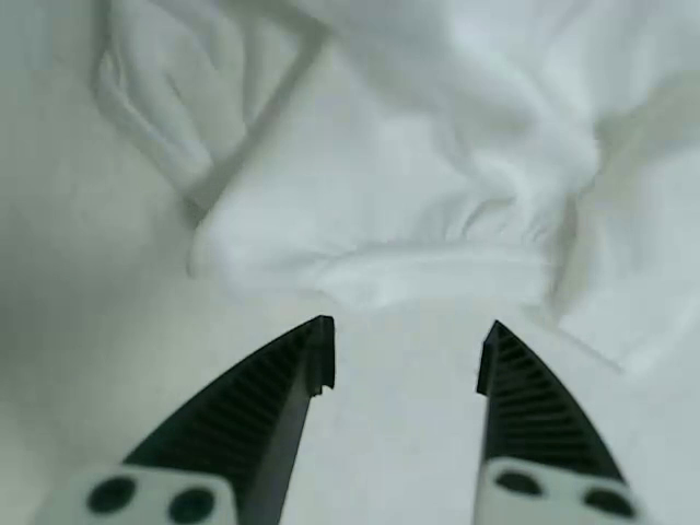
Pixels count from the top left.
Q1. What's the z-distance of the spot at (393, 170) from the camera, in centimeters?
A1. About 20 centimeters.

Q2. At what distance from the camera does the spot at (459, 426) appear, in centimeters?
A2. About 22 centimeters.

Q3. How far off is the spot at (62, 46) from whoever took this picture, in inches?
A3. About 7 inches.

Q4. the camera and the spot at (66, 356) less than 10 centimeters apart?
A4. No.

